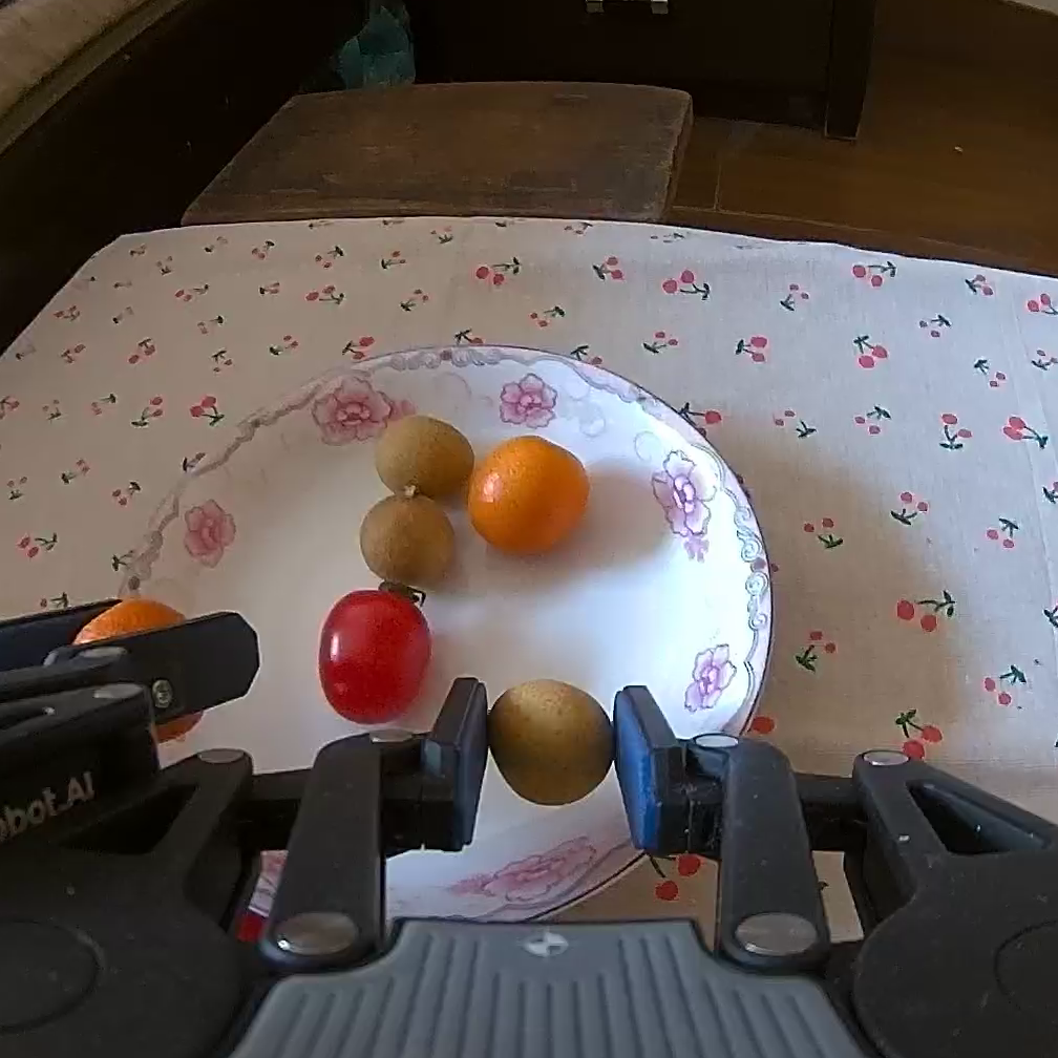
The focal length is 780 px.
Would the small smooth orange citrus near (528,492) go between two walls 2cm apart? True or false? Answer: false
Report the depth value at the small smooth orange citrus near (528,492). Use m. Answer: roughly 0.219m
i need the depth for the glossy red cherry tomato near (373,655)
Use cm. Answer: roughly 19.6cm
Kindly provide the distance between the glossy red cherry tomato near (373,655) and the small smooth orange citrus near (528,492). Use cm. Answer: roughly 6.2cm
